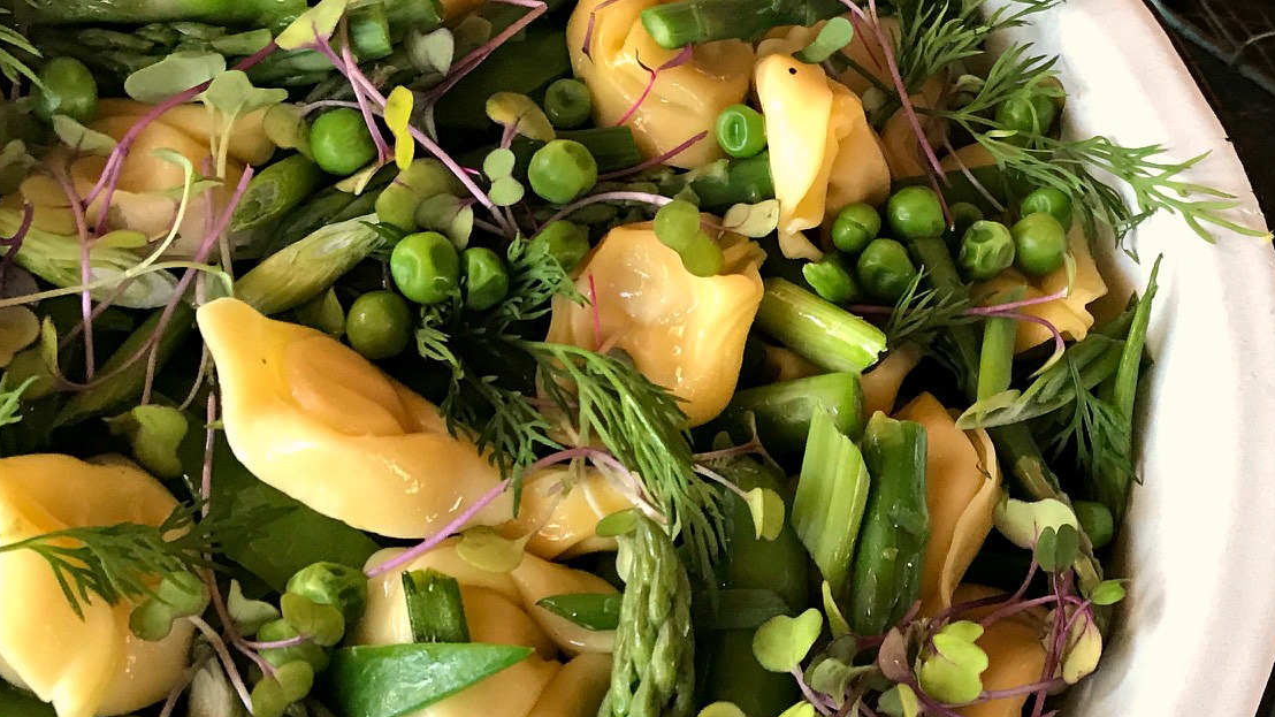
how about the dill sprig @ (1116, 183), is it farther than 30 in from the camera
no

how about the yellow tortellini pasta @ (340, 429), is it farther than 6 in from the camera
yes

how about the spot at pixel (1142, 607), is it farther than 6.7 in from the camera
yes

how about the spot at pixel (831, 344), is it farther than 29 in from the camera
no

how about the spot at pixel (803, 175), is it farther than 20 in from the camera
no

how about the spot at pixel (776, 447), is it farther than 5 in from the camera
yes

